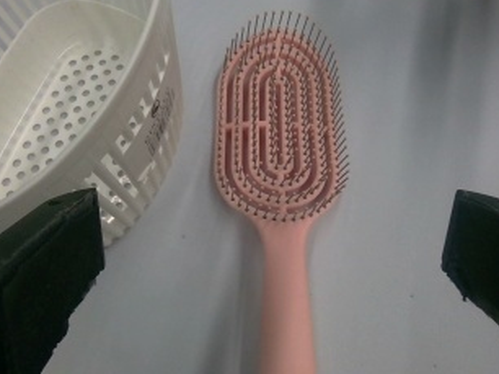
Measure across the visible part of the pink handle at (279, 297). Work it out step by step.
Real span ≈ 2.2 cm
Edges: (264, 298), (309, 297)
Span in the image = √((309 - 264)² + (298 - 297)²) = 45 px
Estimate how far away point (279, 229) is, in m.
0.176
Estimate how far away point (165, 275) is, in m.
0.191
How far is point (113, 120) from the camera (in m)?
0.112
